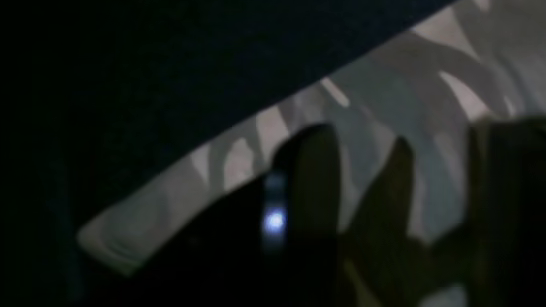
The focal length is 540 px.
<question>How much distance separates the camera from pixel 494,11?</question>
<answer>0.153m, roughly.</answer>
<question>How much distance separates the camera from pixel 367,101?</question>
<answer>0.179m, roughly.</answer>
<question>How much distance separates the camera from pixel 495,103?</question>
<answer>0.149m, roughly.</answer>
